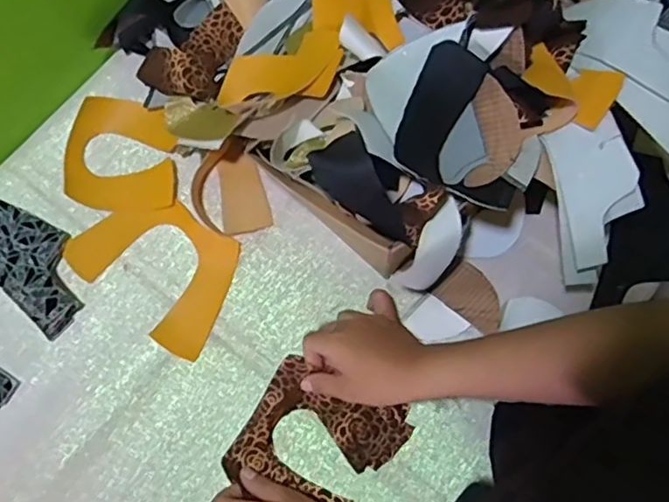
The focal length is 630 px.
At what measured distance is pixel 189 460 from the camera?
587 millimetres

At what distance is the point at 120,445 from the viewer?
0.592m

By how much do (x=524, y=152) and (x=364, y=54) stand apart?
160 mm

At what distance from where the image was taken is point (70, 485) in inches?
22.99

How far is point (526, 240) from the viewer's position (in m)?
0.630

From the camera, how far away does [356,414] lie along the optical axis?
572mm

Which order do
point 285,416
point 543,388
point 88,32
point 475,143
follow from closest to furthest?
point 543,388, point 475,143, point 285,416, point 88,32

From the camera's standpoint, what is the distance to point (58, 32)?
635 millimetres

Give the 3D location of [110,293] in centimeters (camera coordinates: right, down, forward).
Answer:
(-22.1, 4.2, 63.7)

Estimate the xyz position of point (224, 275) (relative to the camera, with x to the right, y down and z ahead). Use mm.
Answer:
(-109, 25, 634)

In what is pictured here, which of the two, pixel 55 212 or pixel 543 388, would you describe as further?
pixel 55 212

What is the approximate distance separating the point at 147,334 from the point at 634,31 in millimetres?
511

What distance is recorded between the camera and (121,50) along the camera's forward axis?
69.8 cm

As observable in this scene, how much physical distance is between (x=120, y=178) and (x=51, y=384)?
21.6cm

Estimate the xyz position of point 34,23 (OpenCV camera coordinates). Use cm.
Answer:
(-28.1, -21.4, 60.7)

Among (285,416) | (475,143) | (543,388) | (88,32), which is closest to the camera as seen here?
(543,388)

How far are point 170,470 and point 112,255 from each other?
0.717 ft

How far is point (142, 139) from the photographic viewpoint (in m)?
0.680

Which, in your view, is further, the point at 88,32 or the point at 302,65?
the point at 88,32

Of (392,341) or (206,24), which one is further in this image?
(206,24)

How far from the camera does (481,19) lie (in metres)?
0.524

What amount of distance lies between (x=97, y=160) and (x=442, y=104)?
372 millimetres

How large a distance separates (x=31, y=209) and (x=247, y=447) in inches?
13.18
